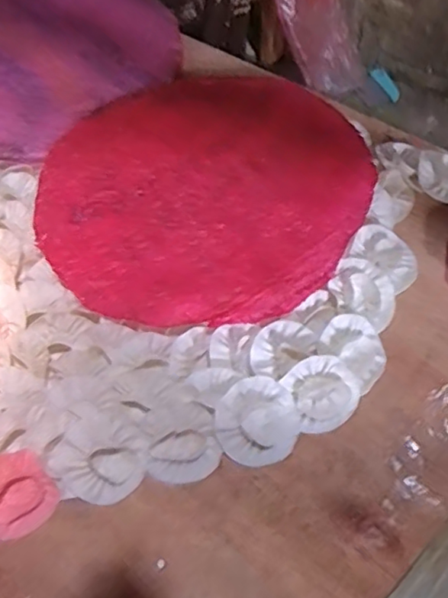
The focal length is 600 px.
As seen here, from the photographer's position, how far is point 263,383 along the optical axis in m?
0.524

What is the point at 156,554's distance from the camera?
0.477 meters

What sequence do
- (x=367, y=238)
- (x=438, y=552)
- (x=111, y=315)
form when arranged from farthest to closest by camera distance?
1. (x=367, y=238)
2. (x=111, y=315)
3. (x=438, y=552)

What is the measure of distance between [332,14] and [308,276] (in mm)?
405

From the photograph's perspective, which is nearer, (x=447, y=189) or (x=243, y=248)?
(x=243, y=248)

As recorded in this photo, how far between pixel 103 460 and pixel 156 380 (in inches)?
3.20

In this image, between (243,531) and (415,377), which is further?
(415,377)

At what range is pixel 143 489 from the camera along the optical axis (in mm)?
504

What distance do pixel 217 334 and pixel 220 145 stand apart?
214mm

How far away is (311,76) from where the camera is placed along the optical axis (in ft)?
2.644

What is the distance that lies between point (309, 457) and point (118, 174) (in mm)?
335

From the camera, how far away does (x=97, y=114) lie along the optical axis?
0.675 m

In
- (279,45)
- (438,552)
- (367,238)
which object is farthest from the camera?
(279,45)

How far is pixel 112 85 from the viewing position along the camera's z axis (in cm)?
69.1

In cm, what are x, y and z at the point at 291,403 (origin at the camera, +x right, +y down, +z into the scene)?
(5.9, 9.1, 52.9)

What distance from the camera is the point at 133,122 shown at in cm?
65.6

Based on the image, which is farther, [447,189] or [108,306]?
[447,189]

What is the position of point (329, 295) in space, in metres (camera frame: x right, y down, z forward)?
(0.098, -0.004, 0.569)

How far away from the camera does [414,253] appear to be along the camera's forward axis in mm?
617

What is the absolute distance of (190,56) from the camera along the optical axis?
762 mm

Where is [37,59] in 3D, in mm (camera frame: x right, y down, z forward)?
(-212, -273, 669)

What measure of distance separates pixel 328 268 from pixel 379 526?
226 millimetres

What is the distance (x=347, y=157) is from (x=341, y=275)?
134 millimetres
